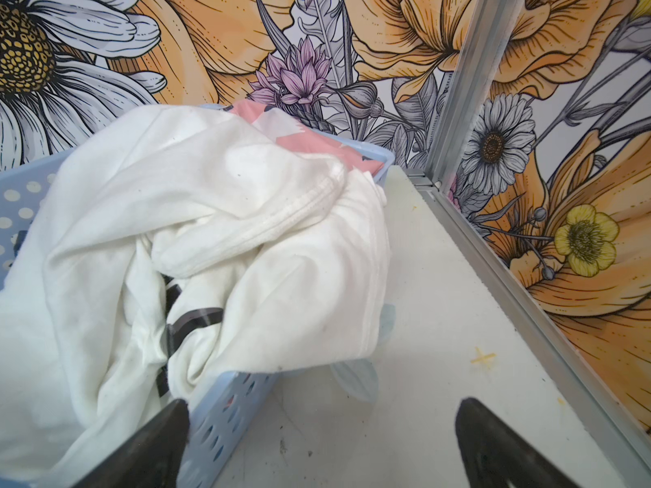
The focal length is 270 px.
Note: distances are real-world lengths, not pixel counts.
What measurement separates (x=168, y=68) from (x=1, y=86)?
18.8cm

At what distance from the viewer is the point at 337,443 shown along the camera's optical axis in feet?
0.54

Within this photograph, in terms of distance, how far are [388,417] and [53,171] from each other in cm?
32.3

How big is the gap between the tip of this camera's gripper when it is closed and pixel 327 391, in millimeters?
102

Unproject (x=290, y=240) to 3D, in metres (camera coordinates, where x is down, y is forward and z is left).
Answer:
(-0.001, 0.154, 0.020)

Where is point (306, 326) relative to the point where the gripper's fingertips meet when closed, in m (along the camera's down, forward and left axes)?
(-0.016, 0.042, 0.008)

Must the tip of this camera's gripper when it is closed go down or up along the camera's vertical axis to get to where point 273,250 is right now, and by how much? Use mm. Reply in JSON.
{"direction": "up", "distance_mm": 51}

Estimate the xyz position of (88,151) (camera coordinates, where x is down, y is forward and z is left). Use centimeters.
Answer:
(-5.8, 18.5, 15.9)

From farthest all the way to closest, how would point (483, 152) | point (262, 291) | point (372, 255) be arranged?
point (483, 152)
point (372, 255)
point (262, 291)

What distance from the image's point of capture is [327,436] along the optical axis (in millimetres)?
166

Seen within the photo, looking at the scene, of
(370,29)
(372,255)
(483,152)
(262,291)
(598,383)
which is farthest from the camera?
(483,152)

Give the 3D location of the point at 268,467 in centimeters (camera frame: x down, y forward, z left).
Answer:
(12.2, 15.3, 3.3)

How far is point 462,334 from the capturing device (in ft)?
0.74

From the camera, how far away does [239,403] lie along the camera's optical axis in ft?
0.43

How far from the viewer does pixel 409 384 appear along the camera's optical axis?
19.3 cm

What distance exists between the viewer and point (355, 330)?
0.15 metres

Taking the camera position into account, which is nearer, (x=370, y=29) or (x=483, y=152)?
(x=370, y=29)

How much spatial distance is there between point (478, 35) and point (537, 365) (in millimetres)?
376

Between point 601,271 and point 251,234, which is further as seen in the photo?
point 601,271

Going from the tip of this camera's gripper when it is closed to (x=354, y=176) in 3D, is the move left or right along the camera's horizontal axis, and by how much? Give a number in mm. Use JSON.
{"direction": "right", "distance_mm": 22}

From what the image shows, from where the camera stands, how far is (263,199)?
156mm

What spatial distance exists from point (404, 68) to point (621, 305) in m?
0.35

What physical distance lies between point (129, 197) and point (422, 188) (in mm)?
396

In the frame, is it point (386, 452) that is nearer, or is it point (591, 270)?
point (386, 452)

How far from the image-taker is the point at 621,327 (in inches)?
9.58

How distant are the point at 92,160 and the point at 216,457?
19.0 centimetres

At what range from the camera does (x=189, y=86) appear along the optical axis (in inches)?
14.13
